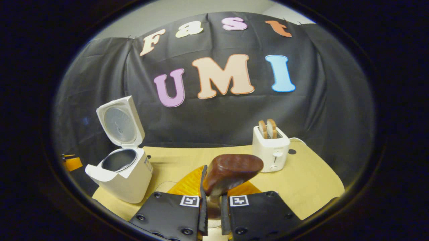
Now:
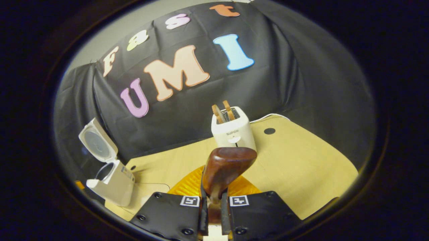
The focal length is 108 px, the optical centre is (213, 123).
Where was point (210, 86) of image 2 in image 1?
[252, 99]
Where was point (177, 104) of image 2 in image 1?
[215, 107]
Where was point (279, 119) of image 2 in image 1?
[299, 144]
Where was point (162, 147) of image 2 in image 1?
[182, 143]
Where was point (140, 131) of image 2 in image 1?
[164, 121]
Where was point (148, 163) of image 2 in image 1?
[169, 157]
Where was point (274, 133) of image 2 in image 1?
[295, 154]
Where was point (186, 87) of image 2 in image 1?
[230, 94]
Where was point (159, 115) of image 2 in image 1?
[191, 111]
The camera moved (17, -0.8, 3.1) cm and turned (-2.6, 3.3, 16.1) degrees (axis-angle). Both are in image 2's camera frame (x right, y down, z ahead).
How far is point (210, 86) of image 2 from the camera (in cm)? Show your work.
In image 1: (252, 99)
Lens distortion: too large to triangulate
Depth ≈ 60.1 cm
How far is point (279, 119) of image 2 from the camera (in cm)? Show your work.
In image 1: (299, 144)
Lens distortion: too large to triangulate
Depth ≈ 52.4 cm
